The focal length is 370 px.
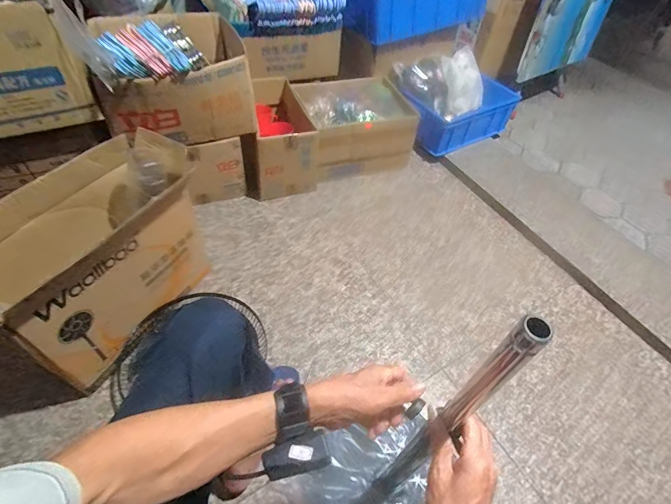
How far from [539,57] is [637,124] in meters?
0.714

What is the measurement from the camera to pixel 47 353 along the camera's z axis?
0.726 metres

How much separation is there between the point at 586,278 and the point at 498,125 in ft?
2.516

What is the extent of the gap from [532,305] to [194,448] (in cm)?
104.7

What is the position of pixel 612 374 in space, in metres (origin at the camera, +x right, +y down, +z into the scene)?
(0.758, 0.333, 1.003)

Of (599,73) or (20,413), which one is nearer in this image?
(20,413)

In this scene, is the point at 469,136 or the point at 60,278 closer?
the point at 60,278

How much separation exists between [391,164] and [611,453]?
1.114m

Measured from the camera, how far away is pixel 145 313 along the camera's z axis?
3.026ft

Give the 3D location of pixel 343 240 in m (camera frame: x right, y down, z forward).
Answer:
(0.028, -0.040, 1.237)

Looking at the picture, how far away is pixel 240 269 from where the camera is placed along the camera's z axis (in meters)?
1.134

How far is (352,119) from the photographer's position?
51.89 inches

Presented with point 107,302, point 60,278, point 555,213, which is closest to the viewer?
point 60,278

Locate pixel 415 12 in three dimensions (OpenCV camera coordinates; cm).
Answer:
(30.4, -90.5, 137.5)

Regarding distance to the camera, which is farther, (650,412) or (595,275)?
(595,275)

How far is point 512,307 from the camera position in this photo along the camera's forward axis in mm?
1118

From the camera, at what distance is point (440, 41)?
4.968 feet

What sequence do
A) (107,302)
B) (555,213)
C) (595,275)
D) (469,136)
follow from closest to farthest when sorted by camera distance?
(107,302) < (595,275) < (555,213) < (469,136)

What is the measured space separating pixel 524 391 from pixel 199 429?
0.871 m

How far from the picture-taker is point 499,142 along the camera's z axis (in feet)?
5.207

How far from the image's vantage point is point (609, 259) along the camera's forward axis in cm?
116.4

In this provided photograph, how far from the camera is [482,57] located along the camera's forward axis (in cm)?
167.0

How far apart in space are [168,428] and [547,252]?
1.250m
